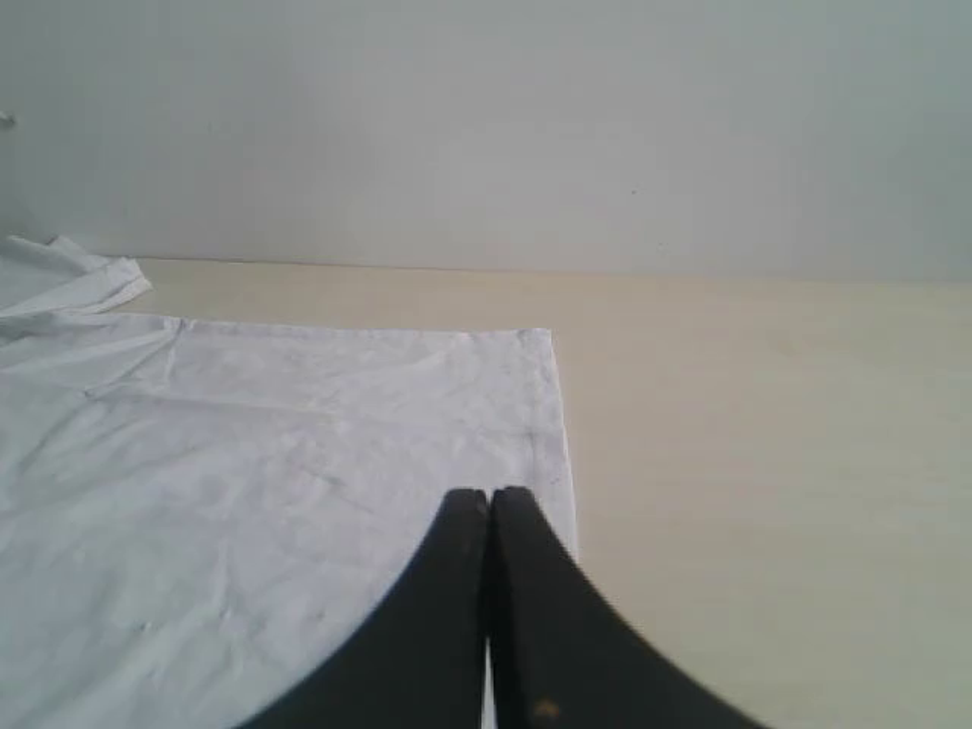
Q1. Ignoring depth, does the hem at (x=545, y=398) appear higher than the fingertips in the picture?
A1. yes

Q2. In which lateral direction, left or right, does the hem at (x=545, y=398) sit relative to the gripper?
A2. right

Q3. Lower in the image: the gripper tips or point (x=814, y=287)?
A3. the gripper tips

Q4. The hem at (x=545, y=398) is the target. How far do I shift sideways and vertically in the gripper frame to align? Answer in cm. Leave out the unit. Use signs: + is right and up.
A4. 4.5, -14.3

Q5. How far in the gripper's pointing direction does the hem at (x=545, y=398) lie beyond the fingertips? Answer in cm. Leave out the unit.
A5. 35.8

